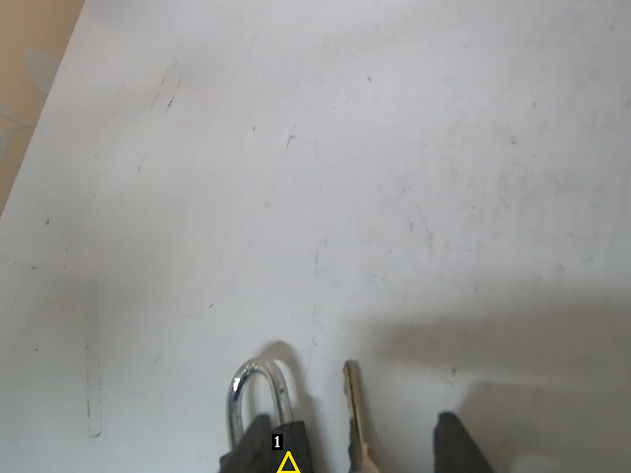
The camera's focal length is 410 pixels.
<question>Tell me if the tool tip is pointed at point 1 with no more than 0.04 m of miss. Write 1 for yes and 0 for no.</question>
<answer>1</answer>
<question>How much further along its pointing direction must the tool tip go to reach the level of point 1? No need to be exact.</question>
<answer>0.01 m</answer>
